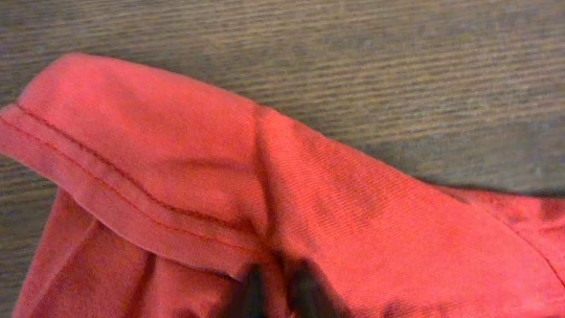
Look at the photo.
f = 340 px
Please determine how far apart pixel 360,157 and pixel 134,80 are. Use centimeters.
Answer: 7.9 cm
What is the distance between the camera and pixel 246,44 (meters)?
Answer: 0.125 m
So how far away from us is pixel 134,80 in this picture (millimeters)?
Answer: 113 mm
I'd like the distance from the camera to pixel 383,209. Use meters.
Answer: 0.108 m
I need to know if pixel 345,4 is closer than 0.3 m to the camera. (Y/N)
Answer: Y
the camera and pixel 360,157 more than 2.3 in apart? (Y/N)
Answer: Y
